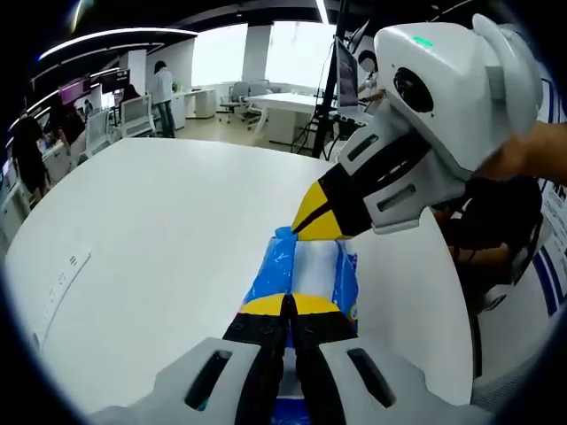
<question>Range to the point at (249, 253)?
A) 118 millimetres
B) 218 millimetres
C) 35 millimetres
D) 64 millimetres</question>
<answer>B</answer>
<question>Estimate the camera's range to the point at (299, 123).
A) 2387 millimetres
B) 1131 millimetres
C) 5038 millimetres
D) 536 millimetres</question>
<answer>A</answer>
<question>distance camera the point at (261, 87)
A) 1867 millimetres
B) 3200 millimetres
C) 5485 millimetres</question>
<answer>B</answer>
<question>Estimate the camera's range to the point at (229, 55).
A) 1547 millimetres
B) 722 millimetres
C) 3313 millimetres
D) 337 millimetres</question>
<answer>C</answer>
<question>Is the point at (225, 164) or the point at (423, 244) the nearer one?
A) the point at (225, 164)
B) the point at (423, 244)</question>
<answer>B</answer>
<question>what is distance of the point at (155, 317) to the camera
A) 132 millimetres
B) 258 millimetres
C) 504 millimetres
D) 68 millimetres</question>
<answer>A</answer>
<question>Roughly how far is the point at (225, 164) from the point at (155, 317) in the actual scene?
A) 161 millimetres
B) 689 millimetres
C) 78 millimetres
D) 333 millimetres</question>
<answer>D</answer>
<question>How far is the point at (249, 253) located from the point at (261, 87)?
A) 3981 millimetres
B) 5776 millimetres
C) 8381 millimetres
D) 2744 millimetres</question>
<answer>A</answer>
